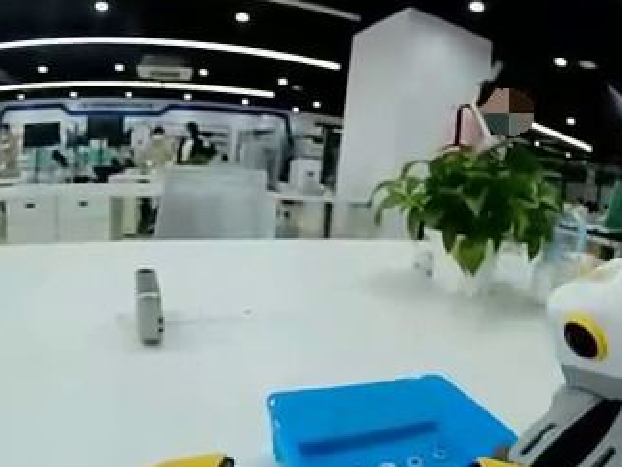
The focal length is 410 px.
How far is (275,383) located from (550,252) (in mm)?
634

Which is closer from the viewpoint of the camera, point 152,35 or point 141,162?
point 152,35

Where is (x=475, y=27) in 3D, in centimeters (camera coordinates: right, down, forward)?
(155.8, -208.4, 342.2)

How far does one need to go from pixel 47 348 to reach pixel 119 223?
2596mm

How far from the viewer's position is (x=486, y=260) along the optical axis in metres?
0.726

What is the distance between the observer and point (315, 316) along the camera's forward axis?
0.633 meters

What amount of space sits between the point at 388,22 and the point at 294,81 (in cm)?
216.2

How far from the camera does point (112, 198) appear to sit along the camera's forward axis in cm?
240.9

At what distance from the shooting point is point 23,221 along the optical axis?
2.135 meters

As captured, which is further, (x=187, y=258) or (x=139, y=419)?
(x=187, y=258)

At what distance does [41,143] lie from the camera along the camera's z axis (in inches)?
165.97

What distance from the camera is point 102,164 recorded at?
15.724ft

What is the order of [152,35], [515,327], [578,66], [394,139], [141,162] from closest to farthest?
1. [515,327]
2. [394,139]
3. [578,66]
4. [152,35]
5. [141,162]

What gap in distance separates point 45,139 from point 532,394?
5.475 metres

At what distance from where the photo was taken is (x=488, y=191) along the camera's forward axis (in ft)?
2.265

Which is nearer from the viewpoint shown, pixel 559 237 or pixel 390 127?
pixel 559 237

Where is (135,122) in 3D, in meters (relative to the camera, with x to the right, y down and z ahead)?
(-2.392, -1.520, 4.984)

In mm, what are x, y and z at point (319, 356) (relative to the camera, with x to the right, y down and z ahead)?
(9, 153, 491)

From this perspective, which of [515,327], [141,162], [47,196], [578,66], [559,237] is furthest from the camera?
[141,162]

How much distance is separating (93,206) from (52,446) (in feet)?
7.853

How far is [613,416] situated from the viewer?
0.149 m

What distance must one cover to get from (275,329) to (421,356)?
0.681 feet

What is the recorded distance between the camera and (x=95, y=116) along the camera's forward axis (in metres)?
4.814
